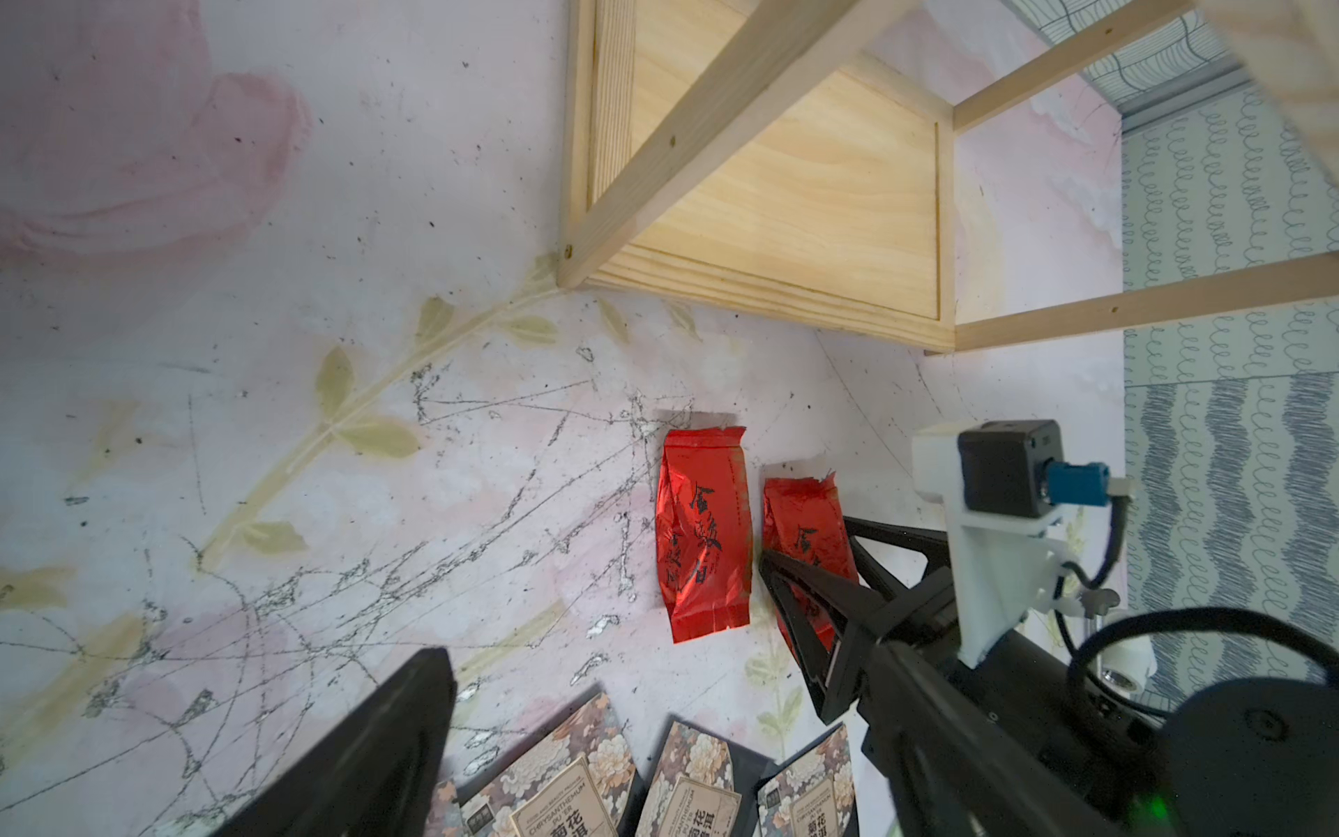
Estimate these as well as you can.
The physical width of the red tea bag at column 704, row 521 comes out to 5.3 cm.
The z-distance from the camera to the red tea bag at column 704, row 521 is 24.2 cm.
